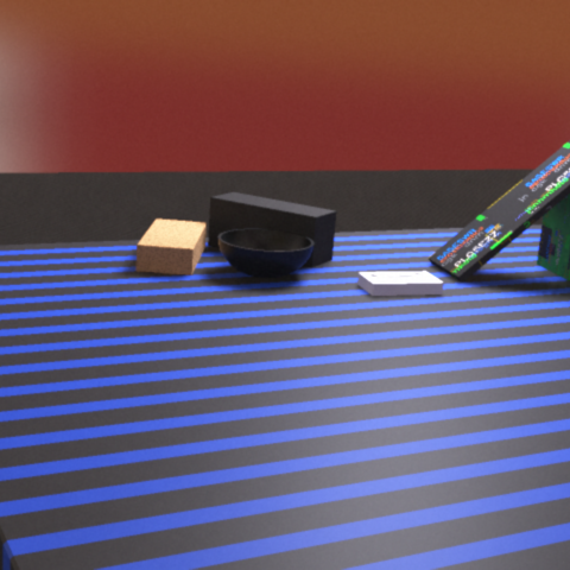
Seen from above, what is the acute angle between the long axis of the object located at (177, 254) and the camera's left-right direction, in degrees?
Roughly 88°

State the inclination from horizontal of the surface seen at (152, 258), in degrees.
Roughly 90°

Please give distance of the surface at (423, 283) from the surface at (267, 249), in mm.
Roughly 194 mm

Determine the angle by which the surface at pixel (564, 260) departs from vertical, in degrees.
Roughly 1°

